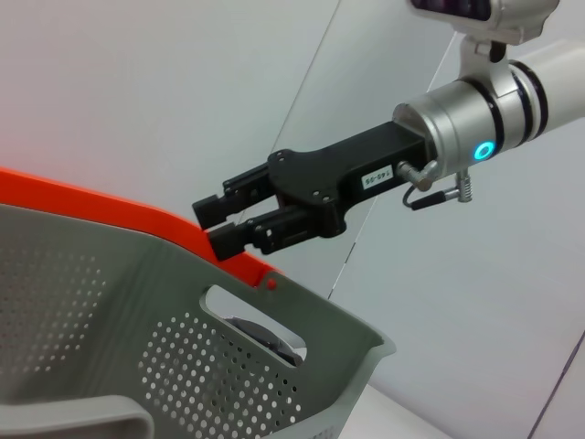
> For this image, determine the depth of pixel (x=307, y=32). Answer in centimeters. Leave out the unit.
64.1
> depth of pixel (x=244, y=400)
Answer in centimeters. Leave out the unit.
46.5
> Estimate depth: pixel (x=337, y=316). Answer in centimeters. Leave out the unit.
43.8
